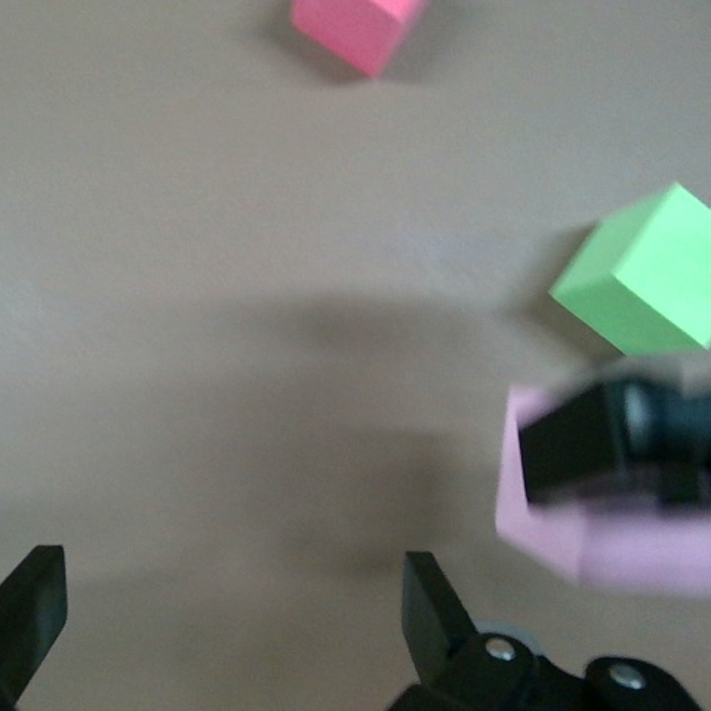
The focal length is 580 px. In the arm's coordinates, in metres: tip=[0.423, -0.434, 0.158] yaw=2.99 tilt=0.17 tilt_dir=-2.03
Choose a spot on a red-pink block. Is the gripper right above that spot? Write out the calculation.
Red-pink block: pixel (356, 27)
Going straight down, the gripper lands at: (239, 493)
Error right in the image ~ 0.068 m
Error up in the image ~ 0.255 m
Image right, in the arm's axes = (cos(yaw), sin(yaw)) = (cos(2.99), sin(2.99)) = (-0.989, 0.151)
Image up, in the arm's axes = (-sin(yaw), cos(yaw)) = (-0.151, -0.989)
Move = error right * image right + error up * image up = 0.068 * (-0.989, 0.151) + 0.255 * (-0.151, -0.989) = (-0.106, -0.242) m
New position = tip + move = (0.423, -0.434) + (-0.106, -0.242) = (0.317, -0.676) m
Distance to move = sqrt((-0.106)**2 + (-0.242)**2) = 0.264 m
Lined up (within 0.02 m)? 0.264 >= 0.02, so no
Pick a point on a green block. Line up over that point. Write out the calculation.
Green block: pixel (651, 271)
Going straight down, the gripper lands at: (239, 493)
Error right in the image ~ 0.210 m
Error up in the image ~ 0.113 m
Image right, in the arm's axes = (cos(yaw), sin(yaw)) = (cos(2.99), sin(2.99)) = (-0.989, 0.151)
Image up, in the arm's axes = (-sin(yaw), cos(yaw)) = (-0.151, -0.989)
Move = error right * image right + error up * image up = 0.210 * (-0.989, 0.151) + 0.113 * (-0.151, -0.989) = (-0.225, -0.080) m
New position = tip + move = (0.423, -0.434) + (-0.225, -0.080) = (0.198, -0.514) m
Distance to move = sqrt((-0.225)**2 + (-0.080)**2) = 0.239 m
Lined up to begin with (within 0.02 m)? 0.239 >= 0.02, so no
